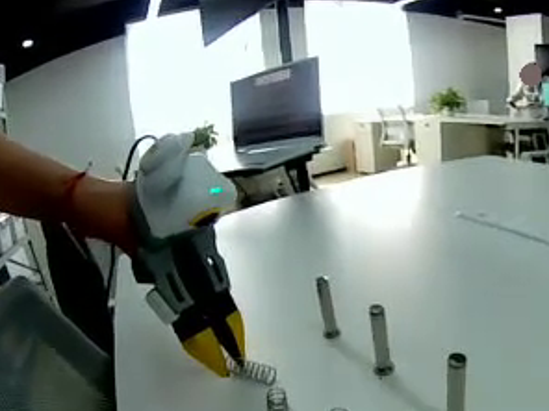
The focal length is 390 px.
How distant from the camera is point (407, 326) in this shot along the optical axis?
34.0cm

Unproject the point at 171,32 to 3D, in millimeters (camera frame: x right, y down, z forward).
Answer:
(-1273, -1989, 4080)

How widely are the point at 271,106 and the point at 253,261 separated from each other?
2.175 feet

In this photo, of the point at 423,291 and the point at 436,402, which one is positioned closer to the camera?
the point at 436,402

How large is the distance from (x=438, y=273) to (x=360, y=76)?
4.82 metres

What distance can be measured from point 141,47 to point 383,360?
450.0 centimetres

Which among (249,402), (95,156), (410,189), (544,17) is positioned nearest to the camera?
(249,402)

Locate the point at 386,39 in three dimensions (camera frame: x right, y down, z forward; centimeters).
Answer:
(129.9, -232.0, 489.9)

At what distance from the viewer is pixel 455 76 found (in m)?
5.22

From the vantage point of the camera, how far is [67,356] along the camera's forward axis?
0.37 m

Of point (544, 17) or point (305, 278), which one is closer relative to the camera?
point (305, 278)

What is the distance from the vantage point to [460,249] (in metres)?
0.49

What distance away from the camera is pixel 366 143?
469.5 cm

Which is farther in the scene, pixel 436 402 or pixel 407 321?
pixel 407 321

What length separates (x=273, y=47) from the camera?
4.44 meters

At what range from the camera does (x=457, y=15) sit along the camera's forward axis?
5.12 m

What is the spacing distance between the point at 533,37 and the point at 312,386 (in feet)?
20.07

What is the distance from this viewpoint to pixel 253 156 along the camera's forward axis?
111.2 cm

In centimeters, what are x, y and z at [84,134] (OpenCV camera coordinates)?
(-208.0, -88.3, 388.3)

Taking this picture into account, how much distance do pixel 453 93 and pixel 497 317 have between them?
4.59 meters

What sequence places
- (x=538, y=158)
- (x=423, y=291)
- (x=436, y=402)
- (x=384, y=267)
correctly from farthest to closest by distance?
(x=538, y=158), (x=384, y=267), (x=423, y=291), (x=436, y=402)

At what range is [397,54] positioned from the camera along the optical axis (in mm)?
4963

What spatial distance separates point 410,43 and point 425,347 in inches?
217.28
